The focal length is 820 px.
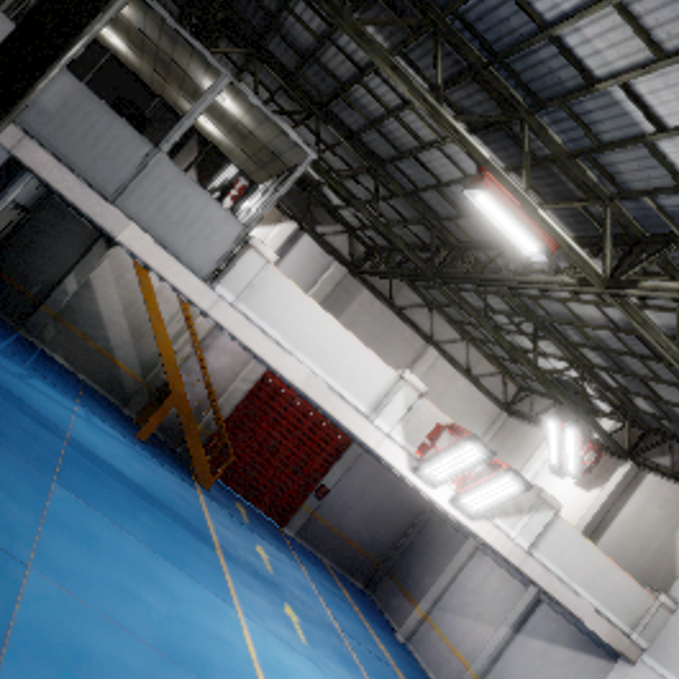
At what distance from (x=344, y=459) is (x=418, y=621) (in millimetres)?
5837

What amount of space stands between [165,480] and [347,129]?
9792 millimetres

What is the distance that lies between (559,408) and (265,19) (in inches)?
618

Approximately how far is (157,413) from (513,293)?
10533mm

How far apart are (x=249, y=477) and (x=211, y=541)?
8.72 m

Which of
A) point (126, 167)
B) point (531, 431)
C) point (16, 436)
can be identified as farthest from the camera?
point (531, 431)

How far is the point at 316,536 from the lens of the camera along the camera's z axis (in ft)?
92.0

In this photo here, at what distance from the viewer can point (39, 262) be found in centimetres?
2504

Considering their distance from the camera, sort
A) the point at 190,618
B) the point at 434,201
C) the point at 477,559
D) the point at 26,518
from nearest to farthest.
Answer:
the point at 26,518 → the point at 190,618 → the point at 434,201 → the point at 477,559

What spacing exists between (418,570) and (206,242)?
16589 millimetres

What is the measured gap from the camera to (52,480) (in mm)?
14184

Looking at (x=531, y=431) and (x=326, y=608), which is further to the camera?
(x=531, y=431)

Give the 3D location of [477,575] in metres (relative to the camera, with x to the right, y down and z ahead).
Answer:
(4.17, 7.01, 24.29)

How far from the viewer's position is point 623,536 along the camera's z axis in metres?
20.4

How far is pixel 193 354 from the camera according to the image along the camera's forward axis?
1040 inches

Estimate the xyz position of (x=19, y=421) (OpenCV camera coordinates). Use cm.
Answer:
(-606, 156, 1603)

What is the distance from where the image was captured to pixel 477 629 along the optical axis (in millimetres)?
22608

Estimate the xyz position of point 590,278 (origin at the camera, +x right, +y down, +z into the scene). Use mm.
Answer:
(3983, -969, 12705)

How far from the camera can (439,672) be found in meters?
22.7

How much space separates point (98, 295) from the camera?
2554cm

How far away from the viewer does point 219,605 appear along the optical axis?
47.9 feet

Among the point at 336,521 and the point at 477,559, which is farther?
the point at 336,521

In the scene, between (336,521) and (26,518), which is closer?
(26,518)
